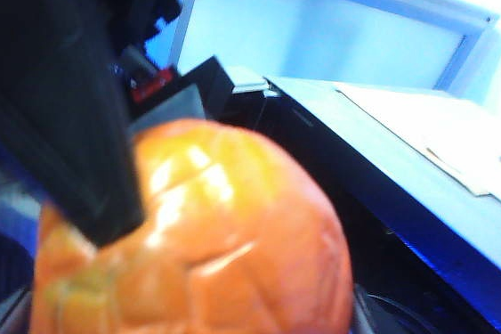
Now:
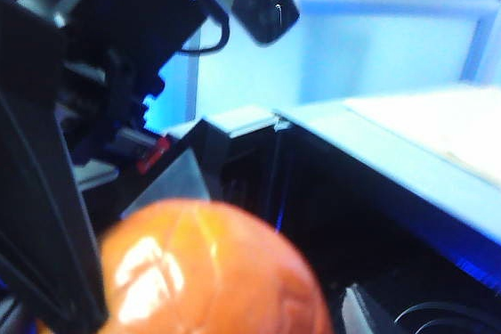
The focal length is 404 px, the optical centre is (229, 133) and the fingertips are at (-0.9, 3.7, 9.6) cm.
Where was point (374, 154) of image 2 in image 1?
[357, 137]
